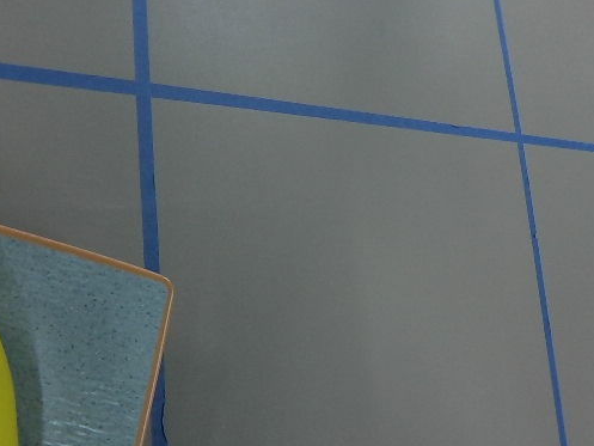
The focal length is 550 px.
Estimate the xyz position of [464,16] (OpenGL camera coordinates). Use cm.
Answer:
(17.1, 21.2, -57.3)

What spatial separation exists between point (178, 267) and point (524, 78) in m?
0.45

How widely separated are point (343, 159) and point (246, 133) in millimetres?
90

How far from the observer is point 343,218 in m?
0.45

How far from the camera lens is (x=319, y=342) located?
1.367ft

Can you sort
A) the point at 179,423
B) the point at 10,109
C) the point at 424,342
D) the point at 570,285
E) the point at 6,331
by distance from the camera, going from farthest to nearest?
the point at 570,285 > the point at 424,342 > the point at 179,423 > the point at 10,109 > the point at 6,331

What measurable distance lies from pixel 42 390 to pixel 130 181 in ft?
0.46

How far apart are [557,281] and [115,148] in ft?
1.52

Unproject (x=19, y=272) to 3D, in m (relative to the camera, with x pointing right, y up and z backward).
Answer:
(-0.136, -0.024, -0.268)

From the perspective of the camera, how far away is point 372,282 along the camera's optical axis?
452 mm

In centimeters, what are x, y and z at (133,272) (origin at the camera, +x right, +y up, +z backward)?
(-8.6, -2.6, -28.7)

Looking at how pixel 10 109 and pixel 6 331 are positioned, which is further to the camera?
pixel 10 109

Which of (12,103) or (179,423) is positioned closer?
(12,103)

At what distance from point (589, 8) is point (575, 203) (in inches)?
10.79

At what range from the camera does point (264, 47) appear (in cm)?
43.2

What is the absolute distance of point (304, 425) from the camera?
0.40 meters

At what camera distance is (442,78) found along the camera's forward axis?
21.22 inches

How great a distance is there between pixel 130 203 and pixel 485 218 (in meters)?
0.34

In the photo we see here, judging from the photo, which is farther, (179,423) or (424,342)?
(424,342)

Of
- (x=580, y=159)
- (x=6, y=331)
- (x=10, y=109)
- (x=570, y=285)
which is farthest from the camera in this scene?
(x=580, y=159)

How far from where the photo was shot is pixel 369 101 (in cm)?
48.3

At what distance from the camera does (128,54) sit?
1.214 feet

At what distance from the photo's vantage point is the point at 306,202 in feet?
1.41
